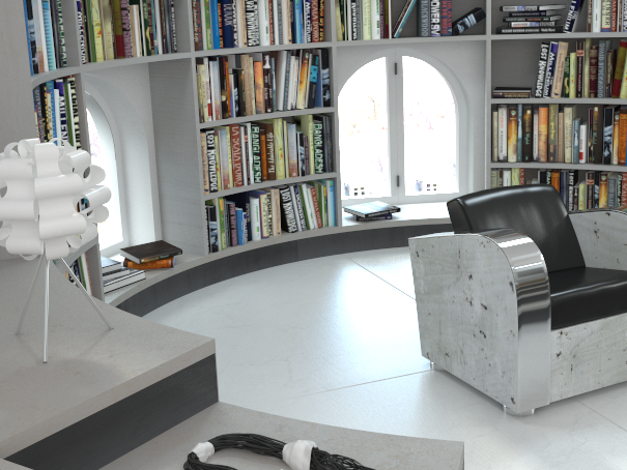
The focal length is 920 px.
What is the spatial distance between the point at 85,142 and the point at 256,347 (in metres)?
1.19

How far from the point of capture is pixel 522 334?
3.28 meters

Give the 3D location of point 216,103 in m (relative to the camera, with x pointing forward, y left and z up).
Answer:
(4.99, 0.53, 0.72)

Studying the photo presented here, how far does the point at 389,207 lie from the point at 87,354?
12.0 ft

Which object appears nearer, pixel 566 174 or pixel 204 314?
pixel 204 314

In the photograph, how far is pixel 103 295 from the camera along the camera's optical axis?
4269 millimetres

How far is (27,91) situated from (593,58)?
3.44 meters

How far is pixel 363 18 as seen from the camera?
212 inches

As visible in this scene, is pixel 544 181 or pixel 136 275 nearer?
pixel 136 275

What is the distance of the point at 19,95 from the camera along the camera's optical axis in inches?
121

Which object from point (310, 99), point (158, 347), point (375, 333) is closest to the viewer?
point (158, 347)

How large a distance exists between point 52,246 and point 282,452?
757mm

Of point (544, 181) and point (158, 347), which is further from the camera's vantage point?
point (544, 181)

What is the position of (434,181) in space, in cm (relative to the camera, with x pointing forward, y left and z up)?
(3300, -437, 193)

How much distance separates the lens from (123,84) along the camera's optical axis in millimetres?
4887

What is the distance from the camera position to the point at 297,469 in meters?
2.04

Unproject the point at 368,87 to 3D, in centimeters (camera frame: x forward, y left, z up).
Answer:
(3184, -191, 515)

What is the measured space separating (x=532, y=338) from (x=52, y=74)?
2.13 m

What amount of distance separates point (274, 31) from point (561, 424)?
2.87 metres

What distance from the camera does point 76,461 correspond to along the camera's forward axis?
203 cm

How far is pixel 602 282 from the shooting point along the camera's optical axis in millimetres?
3484

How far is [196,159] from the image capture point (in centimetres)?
493

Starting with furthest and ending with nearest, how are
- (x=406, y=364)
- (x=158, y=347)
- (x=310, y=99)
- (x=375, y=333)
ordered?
(x=310, y=99), (x=375, y=333), (x=406, y=364), (x=158, y=347)
